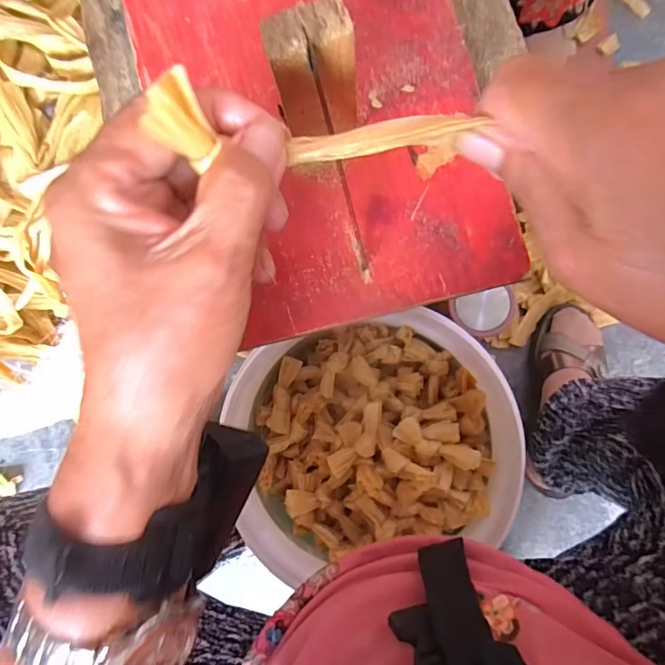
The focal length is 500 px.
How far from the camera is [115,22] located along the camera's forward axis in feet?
0.932

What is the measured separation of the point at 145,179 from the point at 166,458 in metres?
0.091

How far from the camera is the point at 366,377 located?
1.631ft

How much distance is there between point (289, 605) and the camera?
1.138ft

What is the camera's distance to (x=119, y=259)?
14.8cm

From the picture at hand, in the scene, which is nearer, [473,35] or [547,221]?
[547,221]

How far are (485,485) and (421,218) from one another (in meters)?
0.321

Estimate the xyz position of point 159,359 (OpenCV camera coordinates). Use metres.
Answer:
(-0.053, 0.008, 0.153)

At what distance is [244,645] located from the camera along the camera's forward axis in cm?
33.9

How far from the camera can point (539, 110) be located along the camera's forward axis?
144 millimetres

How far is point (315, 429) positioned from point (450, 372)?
0.503 feet

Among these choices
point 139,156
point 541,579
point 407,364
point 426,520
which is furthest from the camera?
point 407,364

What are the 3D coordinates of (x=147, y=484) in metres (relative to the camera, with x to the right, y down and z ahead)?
(-0.061, 0.050, 0.164)

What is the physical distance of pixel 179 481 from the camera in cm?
18.1

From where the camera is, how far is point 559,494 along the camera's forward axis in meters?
0.598

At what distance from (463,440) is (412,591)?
0.203 metres

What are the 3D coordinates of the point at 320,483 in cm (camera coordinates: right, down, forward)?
(-1.3, 15.3, 50.4)

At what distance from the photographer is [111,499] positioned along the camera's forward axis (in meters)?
0.161

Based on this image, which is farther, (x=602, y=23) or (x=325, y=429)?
(x=602, y=23)

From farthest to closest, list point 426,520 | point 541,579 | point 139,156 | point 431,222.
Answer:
1. point 426,520
2. point 541,579
3. point 431,222
4. point 139,156

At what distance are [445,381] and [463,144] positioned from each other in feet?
1.200

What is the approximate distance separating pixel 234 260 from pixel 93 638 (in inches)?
5.41

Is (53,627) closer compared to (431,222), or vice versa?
(53,627)
